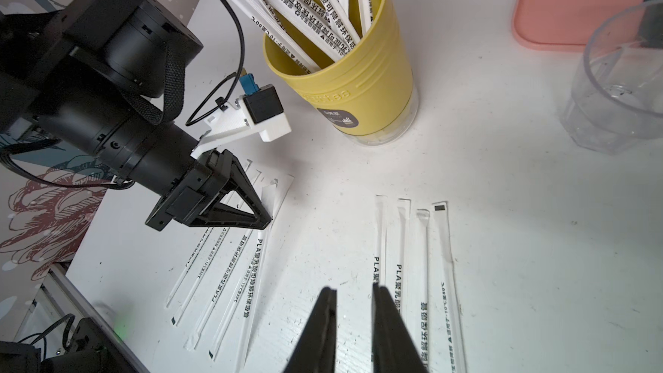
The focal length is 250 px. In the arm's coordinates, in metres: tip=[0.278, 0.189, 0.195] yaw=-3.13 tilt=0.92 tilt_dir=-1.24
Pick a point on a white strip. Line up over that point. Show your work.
White strip: pixel (440, 217)
Going straight down, the gripper lands at: (423, 280)
Offset right in the picture ≈ 0.024 m
Offset up in the picture ≈ 0.057 m
Picture right, in the arm's axes = (cos(yaw), sin(yaw)) = (cos(-3.13), sin(-3.13)) = (-1.000, -0.012)
Picture up, in the arm's axes = (-sin(yaw), cos(yaw)) = (0.012, -1.000)
Move = offset right × picture right + offset up × picture up = 0.024 × (-1.000, -0.012) + 0.057 × (0.012, -1.000) = (-0.023, -0.057) m
Target = tip + move = (0.278, 0.189) + (-0.023, -0.057) = (0.255, 0.132) m
Distance to move = √((-0.023)² + (-0.057)²) = 0.061 m
Lined up already (within 0.02 m)? 0.061 ≥ 0.02, so no
